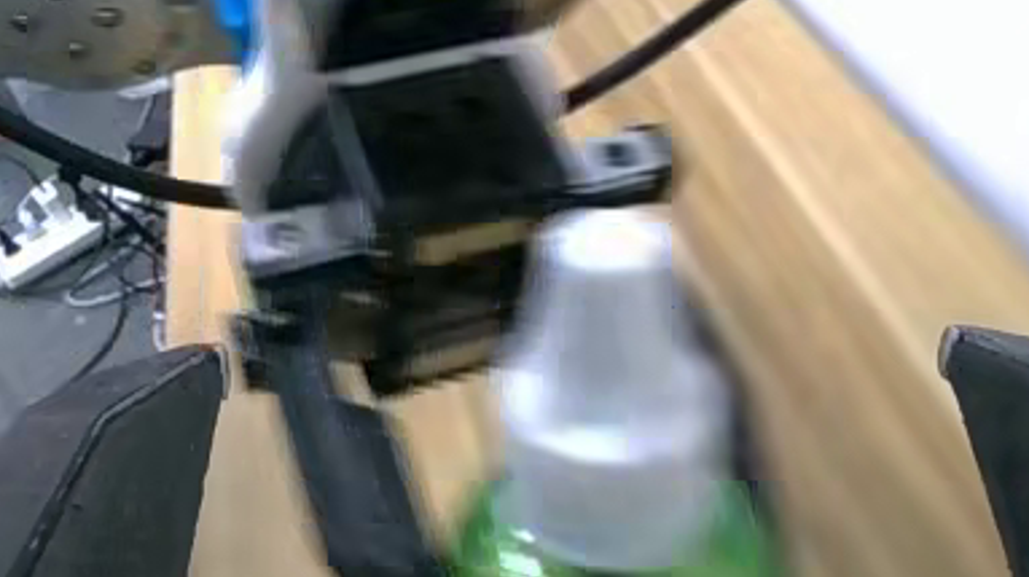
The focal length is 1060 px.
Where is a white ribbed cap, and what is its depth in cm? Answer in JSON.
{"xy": [611, 393], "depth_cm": 12.1}
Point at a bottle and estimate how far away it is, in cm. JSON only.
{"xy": [611, 562], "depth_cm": 13.3}
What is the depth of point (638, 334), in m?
0.117
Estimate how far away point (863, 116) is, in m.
0.405
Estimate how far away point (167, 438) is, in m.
0.087
